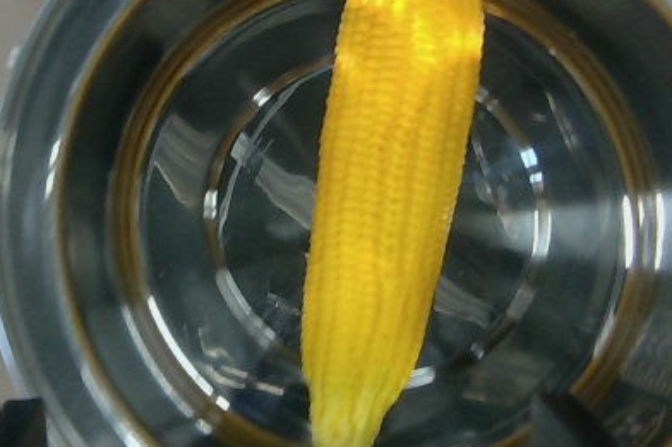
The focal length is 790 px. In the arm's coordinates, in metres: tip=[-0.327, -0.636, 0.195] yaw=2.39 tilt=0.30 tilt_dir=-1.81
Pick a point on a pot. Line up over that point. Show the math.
Pot: pixel (150, 182)
Where the gripper would land: (306, 351)
Gap right in the image ≈ -0.058 m
Gap up in the image ≈ 0.059 m
Image right, in the arm's axes = (cos(yaw), sin(yaw)) = (cos(2.39), sin(2.39)) = (-0.731, 0.683)
Image up, in the arm's axes = (-sin(yaw), cos(yaw)) = (-0.683, -0.731)
Move = gap right · image right + gap up · image up = -0.058 · (-0.731, 0.683) + 0.059 · (-0.683, -0.731) = (0.002, -0.083) m
Goal = tip + move = (-0.327, -0.636) + (0.002, -0.083) = (-0.325, -0.719) m
Length of the move = √(0.002² + (-0.083)²) = 0.083 m
Lined up already (within 0.02 m)? 0.083 ≥ 0.02, so no
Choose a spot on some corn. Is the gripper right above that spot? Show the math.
Corn: pixel (400, 105)
Where the gripper would land: (306, 351)
Gap right in the image ≈ 0.033 m
Gap up in the image ≈ 0.080 m
Image right, in the arm's axes = (cos(yaw), sin(yaw)) = (cos(2.39), sin(2.39)) = (-0.731, 0.683)
Image up, in the arm's axes = (-sin(yaw), cos(yaw)) = (-0.683, -0.731)
Move = gap right · image right + gap up · image up = 0.033 · (-0.731, 0.683) + 0.080 · (-0.683, -0.731) = (-0.079, -0.036) m
Goal = tip + move = (-0.327, -0.636) + (-0.079, -0.036) = (-0.406, -0.672) m
Length of the move = √((-0.079)² + (-0.036)²) = 0.087 m
Lined up (within 0.02 m)? 0.087 ≥ 0.02, so no
